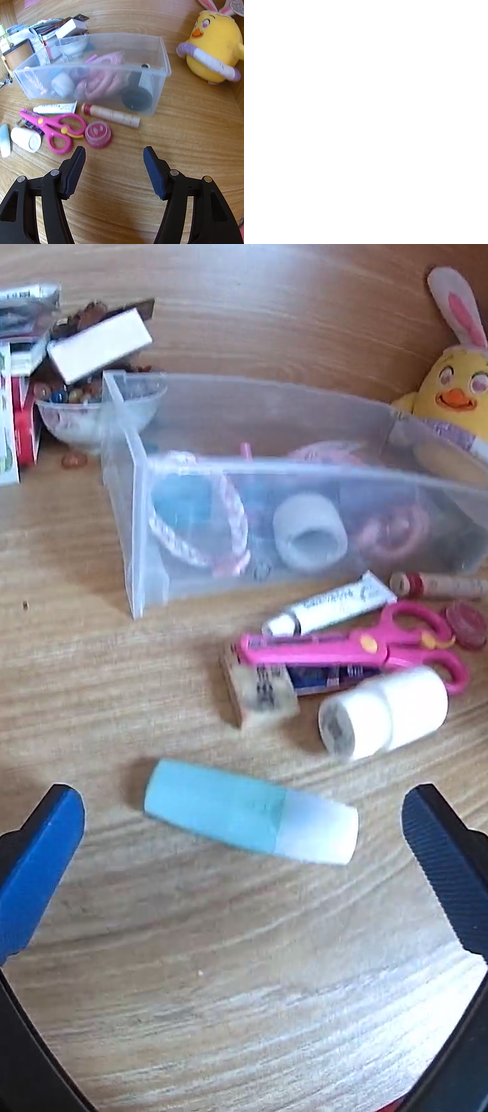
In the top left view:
the pale stick seen at (114, 115) overall length - 8.3 cm.
nearer of the white tube seen at (55, 108) and the white roll seen at (25, 138) - The white roll.
estimated 3D distance, the white tube seen at (55, 108) to the white roll seen at (25, 138) - 6.9 cm.
